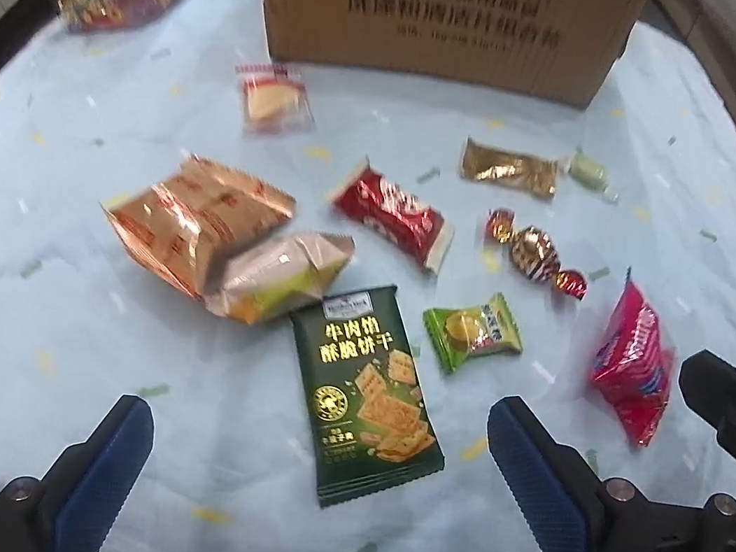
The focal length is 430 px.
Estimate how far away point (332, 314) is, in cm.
18.4
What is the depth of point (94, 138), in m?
0.247
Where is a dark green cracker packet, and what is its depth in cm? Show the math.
Position in the image: (373, 438)
Endpoints: (308, 407), (416, 376)
Size in pixels = sqrt((416 - 308)^2 + (407 - 376)^2) = 112 px
Physical size ≈ 4.6 cm
Depth = focal length * physical size / size in pixels = 430 * 4.6 / 112 = 17.7 cm
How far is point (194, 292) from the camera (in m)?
0.170
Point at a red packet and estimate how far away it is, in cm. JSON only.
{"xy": [634, 365], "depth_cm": 14.9}
